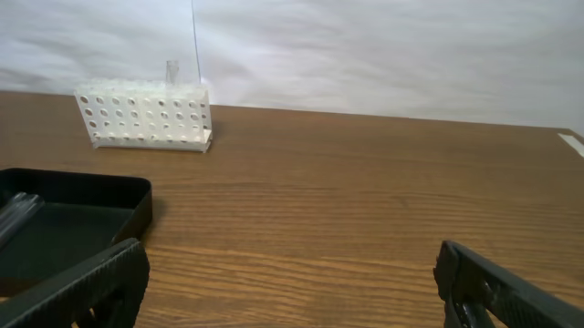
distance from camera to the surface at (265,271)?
0.295 meters.
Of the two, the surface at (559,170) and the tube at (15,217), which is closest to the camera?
The tube at (15,217).
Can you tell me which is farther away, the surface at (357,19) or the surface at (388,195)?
The surface at (357,19).
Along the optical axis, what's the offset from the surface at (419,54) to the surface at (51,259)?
-0.265 meters.
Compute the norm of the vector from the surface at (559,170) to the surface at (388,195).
0.319 meters.
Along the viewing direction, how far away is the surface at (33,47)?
0.585 meters.
